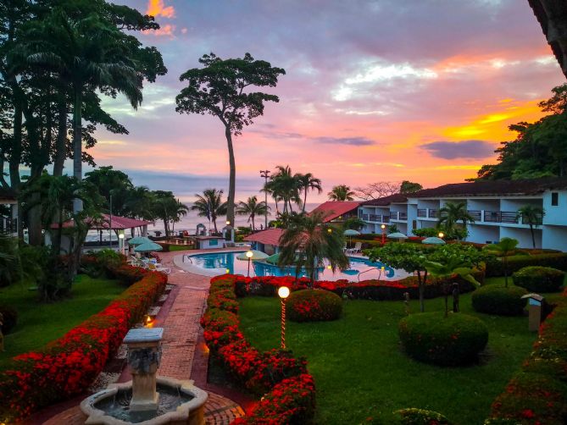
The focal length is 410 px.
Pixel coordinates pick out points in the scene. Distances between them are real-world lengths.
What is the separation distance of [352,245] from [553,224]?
57.4 feet

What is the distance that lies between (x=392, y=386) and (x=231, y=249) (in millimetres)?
34373

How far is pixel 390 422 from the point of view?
5866mm

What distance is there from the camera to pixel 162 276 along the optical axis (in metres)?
21.3

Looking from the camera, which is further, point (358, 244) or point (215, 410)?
point (358, 244)

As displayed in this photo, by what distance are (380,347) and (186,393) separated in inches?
249

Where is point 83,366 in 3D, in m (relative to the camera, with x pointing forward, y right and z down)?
(9.39, -4.59, 3.53)

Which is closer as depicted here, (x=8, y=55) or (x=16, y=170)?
(x=8, y=55)

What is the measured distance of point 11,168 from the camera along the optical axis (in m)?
35.4

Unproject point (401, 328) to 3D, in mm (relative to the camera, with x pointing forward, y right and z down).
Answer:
(11840, 3412, 3351)

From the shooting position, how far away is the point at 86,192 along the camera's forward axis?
21010 millimetres

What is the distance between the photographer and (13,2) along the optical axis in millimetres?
31975

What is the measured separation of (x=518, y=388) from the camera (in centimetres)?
664

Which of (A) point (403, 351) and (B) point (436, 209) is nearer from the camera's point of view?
(A) point (403, 351)

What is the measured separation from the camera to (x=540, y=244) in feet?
118

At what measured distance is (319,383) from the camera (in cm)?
982

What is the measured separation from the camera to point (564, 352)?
8.21 meters

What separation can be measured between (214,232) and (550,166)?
143ft

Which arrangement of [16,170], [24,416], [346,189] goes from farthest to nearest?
[346,189], [16,170], [24,416]

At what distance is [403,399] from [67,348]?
25.7ft

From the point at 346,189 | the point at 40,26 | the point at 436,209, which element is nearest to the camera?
the point at 40,26

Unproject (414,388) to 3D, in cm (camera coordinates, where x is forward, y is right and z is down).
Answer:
(958, 308, 412)

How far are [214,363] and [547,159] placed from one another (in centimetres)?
5032
